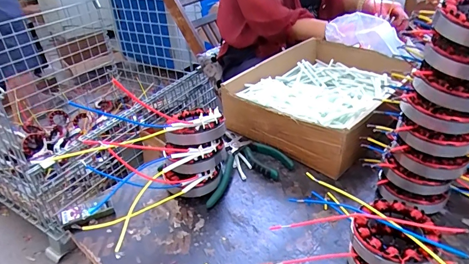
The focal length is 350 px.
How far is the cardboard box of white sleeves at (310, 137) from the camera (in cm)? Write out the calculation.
Edges: (222, 84), (362, 152)
Actual span ≈ 29.9 cm
Apparent span = √((362 - 222)² + (152 - 84)²) = 156 px
Distance from the camera = focal length × actual span / apparent span = 350 × 29.9 / 156 = 67.1 cm
